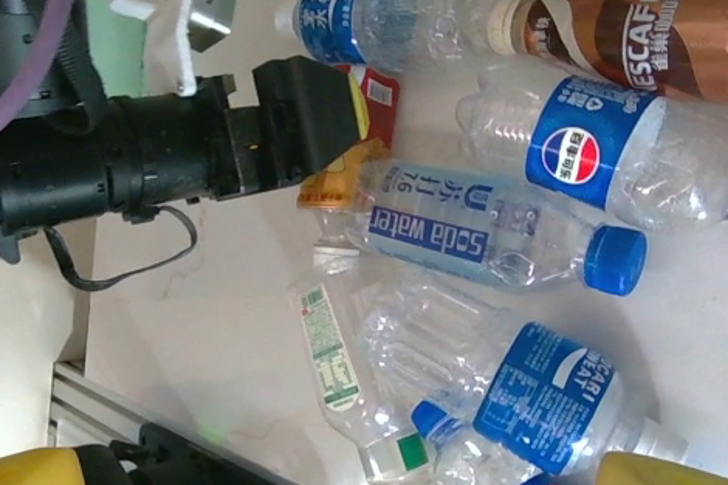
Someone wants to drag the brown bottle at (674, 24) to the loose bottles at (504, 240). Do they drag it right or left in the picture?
left

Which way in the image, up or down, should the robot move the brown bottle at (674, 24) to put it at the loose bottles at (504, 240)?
down

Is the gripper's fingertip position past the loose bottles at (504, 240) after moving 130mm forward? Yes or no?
no

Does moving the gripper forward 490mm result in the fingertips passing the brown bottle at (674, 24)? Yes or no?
yes

